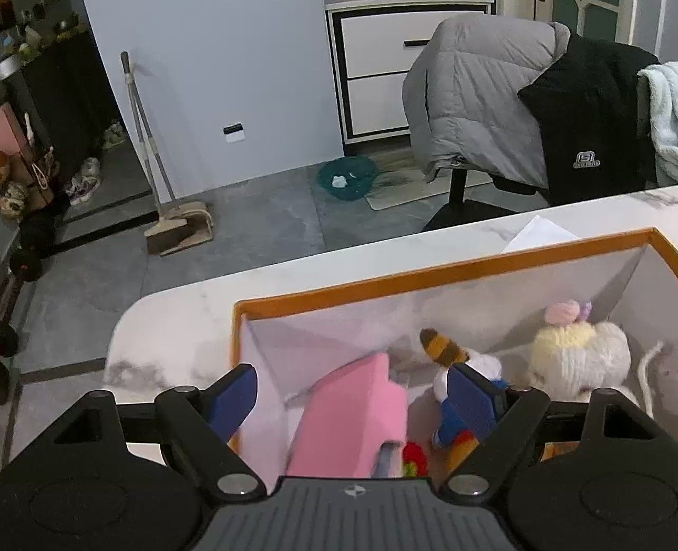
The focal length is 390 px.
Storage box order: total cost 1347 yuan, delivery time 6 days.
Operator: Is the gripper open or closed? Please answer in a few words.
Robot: The gripper is open.
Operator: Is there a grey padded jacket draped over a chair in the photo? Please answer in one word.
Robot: Yes
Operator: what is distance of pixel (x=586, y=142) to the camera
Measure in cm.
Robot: 61.2 centimetres
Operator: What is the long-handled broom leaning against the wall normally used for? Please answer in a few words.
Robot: Sweeping floors
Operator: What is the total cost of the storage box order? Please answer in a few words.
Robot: 1347 yuan
